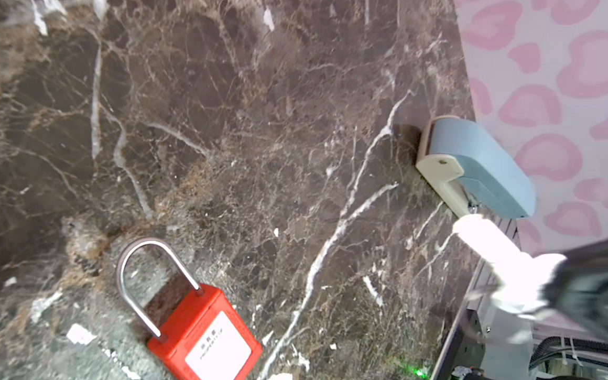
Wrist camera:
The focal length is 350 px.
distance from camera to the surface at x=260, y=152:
21 centimetres
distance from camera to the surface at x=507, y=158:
38 centimetres
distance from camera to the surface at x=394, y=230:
33 centimetres
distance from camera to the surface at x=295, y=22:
24 centimetres
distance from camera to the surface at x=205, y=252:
18 centimetres
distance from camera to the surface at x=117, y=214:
14 centimetres
